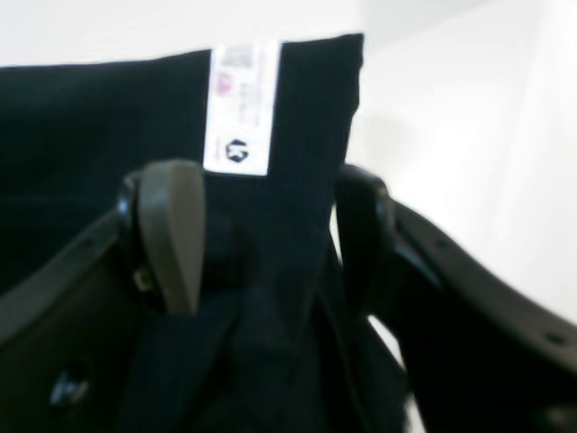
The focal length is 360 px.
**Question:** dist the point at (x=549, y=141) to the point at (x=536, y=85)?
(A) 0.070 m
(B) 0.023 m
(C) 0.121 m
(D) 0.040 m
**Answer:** D

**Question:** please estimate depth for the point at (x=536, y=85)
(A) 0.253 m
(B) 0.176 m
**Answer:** A

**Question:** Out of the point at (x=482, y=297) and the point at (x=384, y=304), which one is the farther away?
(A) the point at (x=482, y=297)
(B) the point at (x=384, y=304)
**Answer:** B

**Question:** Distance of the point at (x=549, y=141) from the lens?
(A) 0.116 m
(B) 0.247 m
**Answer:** B

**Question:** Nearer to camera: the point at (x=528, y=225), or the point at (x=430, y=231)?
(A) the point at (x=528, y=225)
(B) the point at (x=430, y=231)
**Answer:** B

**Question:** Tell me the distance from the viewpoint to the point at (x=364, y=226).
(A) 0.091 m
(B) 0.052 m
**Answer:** A

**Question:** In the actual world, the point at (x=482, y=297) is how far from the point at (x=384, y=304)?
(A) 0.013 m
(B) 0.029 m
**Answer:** B

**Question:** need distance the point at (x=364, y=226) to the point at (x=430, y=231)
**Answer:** 0.015 m

